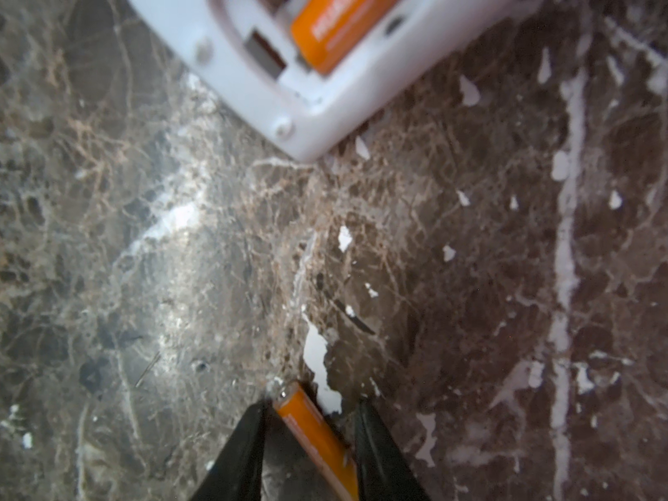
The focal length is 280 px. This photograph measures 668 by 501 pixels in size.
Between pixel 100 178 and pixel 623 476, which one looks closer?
pixel 100 178

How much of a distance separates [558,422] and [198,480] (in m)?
0.13

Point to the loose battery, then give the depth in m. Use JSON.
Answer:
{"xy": [318, 437], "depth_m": 0.089}

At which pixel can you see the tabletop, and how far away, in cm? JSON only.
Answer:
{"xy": [84, 260], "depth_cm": 8.3}

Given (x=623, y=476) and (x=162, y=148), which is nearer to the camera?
(x=162, y=148)

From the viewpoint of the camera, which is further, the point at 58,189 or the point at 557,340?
the point at 557,340

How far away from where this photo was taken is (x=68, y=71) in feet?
0.26

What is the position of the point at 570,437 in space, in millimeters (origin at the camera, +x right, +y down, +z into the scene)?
(83, 62, 105)

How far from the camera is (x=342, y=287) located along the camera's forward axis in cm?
9.2

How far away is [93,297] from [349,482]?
10.3 centimetres

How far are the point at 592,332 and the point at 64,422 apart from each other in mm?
183

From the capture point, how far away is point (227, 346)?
0.295ft

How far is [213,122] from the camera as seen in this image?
83 mm

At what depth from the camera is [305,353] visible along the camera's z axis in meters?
0.09

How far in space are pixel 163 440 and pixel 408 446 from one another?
0.09 metres

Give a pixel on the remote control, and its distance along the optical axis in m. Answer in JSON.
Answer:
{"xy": [223, 56], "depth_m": 0.050}

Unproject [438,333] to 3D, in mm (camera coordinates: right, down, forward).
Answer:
(34, 26, 97)

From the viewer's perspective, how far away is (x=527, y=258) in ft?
0.32

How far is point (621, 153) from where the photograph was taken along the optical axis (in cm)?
9.6

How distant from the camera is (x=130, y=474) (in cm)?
9.1
